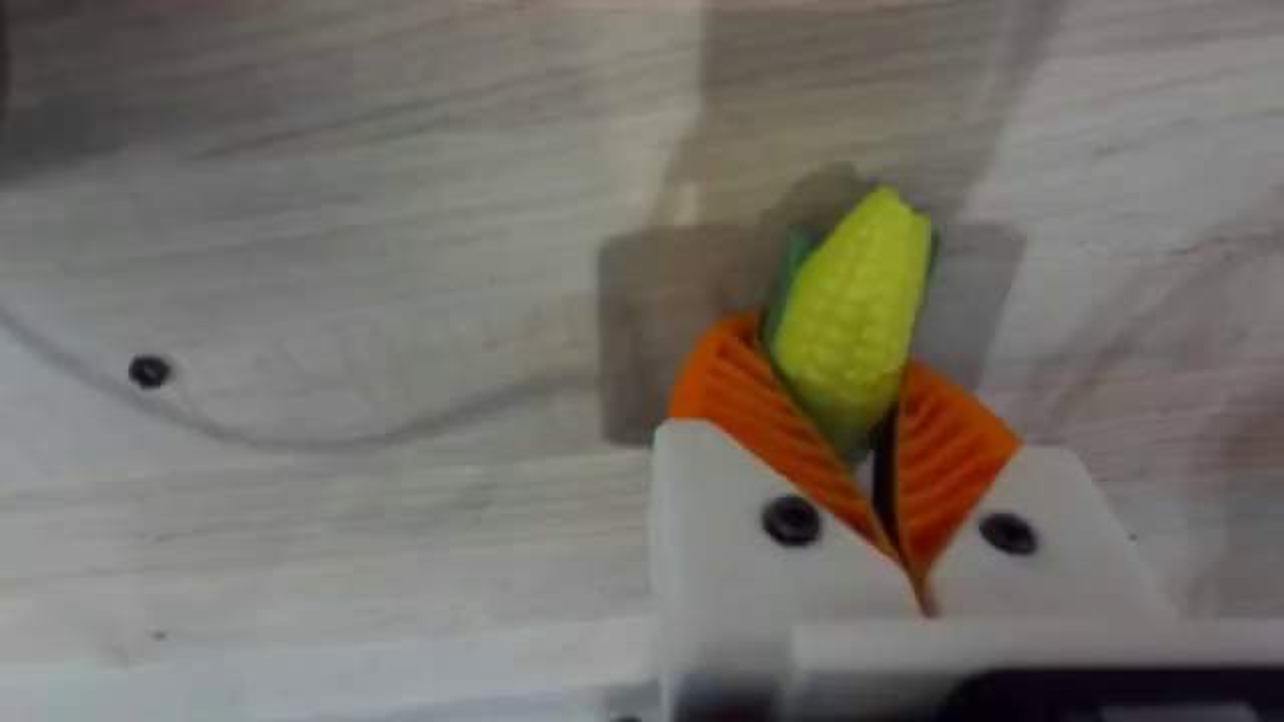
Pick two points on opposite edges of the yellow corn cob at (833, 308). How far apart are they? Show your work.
True size ≈ 3.2 cm
Edge pixels: (788, 288), (910, 344)
Apparent size = √((910 - 788)² + (344 - 288)²) = 134 px
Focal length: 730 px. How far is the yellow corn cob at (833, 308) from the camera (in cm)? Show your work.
Distance from the camera = focal length × true size / apparent size = 730 × 3.2 / 134 = 17.4 cm
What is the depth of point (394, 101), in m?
0.16
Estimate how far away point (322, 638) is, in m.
0.25
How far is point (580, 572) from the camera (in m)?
0.24
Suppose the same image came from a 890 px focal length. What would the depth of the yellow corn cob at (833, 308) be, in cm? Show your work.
Distance from the camera = focal length × true size / apparent size = 890 × 3.2 / 134 = 21.3 cm
